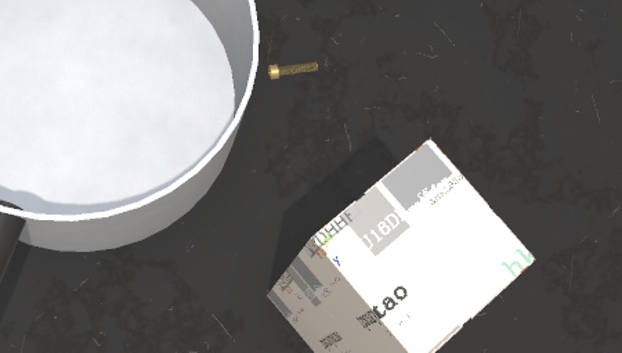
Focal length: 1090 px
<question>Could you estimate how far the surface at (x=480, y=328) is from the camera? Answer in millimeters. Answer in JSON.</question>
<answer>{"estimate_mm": 690}</answer>
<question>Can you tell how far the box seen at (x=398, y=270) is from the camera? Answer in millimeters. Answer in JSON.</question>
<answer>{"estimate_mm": 479}</answer>
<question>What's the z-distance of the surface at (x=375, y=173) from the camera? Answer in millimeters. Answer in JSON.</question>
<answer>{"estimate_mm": 703}</answer>
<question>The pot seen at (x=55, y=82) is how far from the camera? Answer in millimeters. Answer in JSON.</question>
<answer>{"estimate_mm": 685}</answer>
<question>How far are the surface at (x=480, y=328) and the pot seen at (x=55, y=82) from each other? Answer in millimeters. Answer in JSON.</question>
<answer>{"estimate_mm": 308}</answer>
